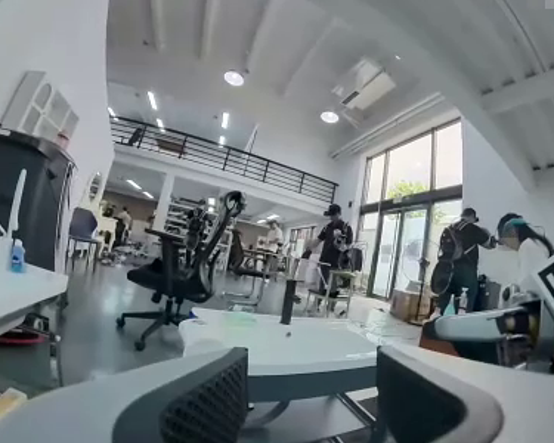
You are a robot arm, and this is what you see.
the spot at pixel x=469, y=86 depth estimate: 138 cm.
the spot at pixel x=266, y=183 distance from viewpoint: 695 cm.
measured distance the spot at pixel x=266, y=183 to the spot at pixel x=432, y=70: 582 cm.
